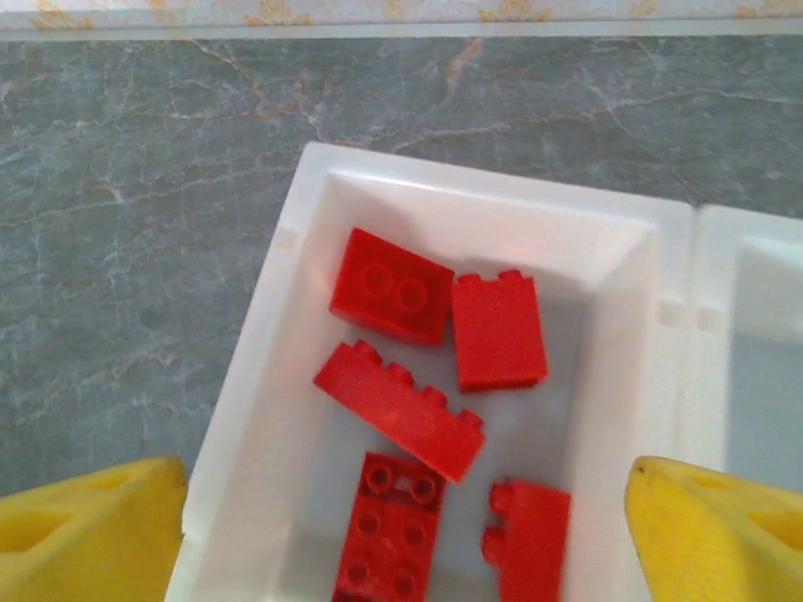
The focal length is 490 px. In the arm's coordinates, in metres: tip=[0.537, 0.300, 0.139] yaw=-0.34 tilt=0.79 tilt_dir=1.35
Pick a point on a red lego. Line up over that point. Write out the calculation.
Red lego: at (444, 439)
Where the gripper would land: (434, 475)
Gap right in the picture ≈ 0.003 m
Gap up in the picture ≈ 0.012 m
Picture right, in the arm's axes = (cos(yaw), sin(yaw)) = (cos(-0.34), sin(-0.34)) = (0.943, -0.333)
Picture up, in the arm's axes = (-sin(yaw), cos(yaw)) = (0.333, 0.943)
Move = gap right · picture right + gap up · picture up = 0.003 · (0.943, -0.333) + 0.012 · (0.333, 0.943) = (0.007, 0.010) m
New position = tip + move = (0.537, 0.300) + (0.007, 0.010) = (0.544, 0.310) m
Length of the move = √(0.007² + 0.010²) = 0.012 m
Lined up before the move (within 0.02 m)? 0.012 < 0.02, so yes
